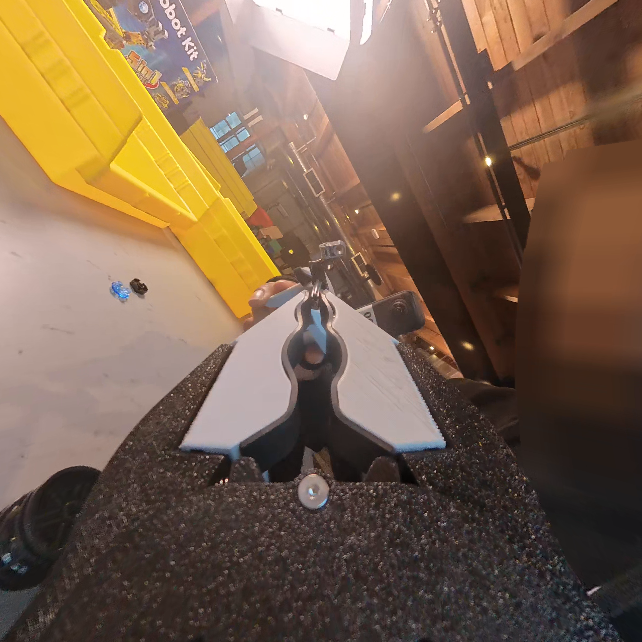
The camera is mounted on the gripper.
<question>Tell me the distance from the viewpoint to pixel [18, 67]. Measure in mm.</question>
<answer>About 221 mm.</answer>
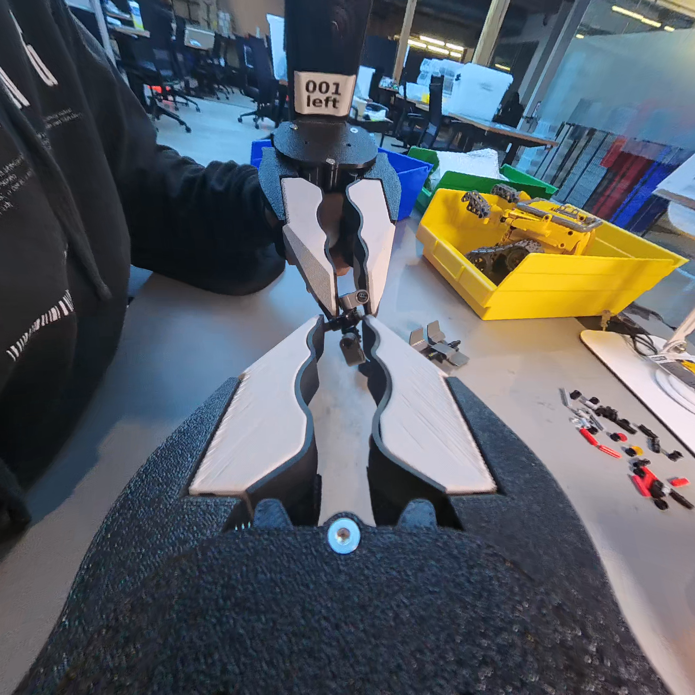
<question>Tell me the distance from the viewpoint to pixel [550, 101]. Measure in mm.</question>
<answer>About 4555 mm.</answer>
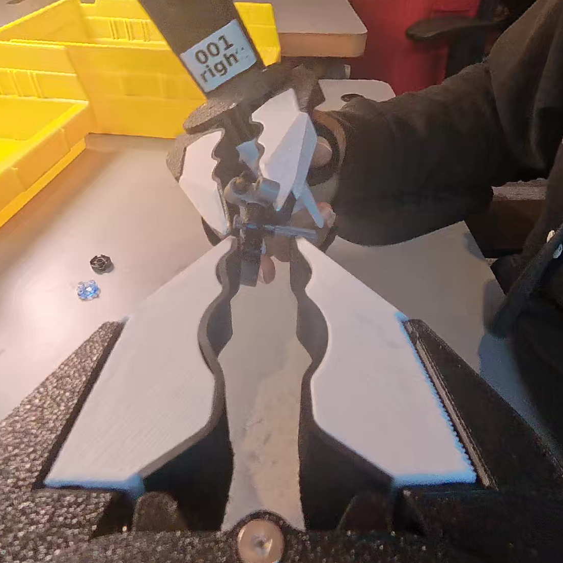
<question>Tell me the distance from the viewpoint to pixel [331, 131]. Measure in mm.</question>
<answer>About 317 mm.</answer>
